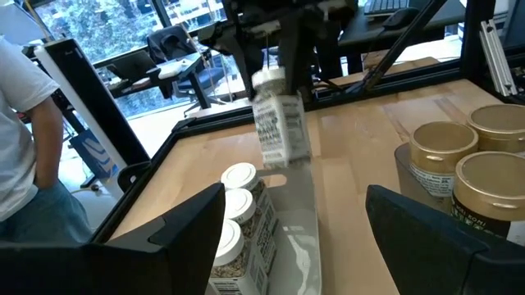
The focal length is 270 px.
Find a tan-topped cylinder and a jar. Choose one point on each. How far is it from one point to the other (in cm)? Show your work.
Tan-topped cylinder: pixel (444, 140), depth ≈ 26.4 cm
Jar: pixel (496, 120), depth ≈ 26.2 cm
Gap in the image plane ≈ 5.6 cm
Depth gap = 26.4 - 26.2 = 0.2 cm
Straight-line distance = √(gap in the image plane² + depth gap²) = √(5.6² + 0.2²) = 5.6 cm
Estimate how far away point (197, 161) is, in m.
0.605
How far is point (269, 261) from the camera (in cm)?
31.8
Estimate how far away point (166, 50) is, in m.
2.863
